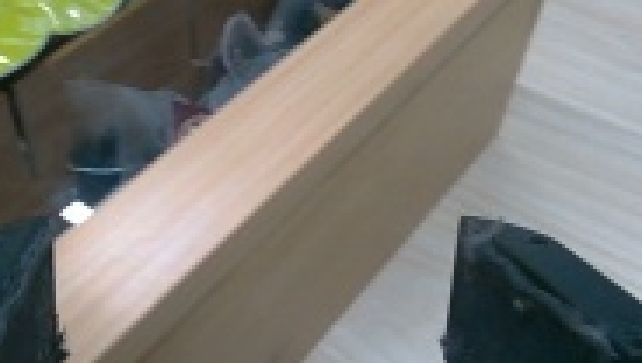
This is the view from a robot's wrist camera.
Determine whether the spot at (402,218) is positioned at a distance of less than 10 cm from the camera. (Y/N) N
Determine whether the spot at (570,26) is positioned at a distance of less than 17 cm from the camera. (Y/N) N
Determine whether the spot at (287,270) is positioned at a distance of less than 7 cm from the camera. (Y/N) N
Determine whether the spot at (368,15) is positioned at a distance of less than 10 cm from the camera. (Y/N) N
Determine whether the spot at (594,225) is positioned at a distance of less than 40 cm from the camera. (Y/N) Y
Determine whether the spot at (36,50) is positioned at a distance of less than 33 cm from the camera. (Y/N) Y
